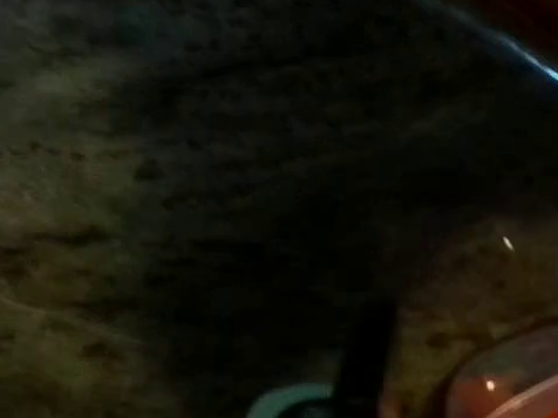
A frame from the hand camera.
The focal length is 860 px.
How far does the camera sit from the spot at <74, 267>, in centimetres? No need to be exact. 39 cm.
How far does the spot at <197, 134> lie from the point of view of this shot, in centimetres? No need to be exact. Its depth is about 37 cm.
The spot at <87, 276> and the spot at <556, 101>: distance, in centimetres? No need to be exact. approx 22 cm
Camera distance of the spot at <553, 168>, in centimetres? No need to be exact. 40 cm, roughly.
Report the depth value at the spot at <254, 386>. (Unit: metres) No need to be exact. About 0.44 m from the camera.
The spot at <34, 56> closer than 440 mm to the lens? Yes.
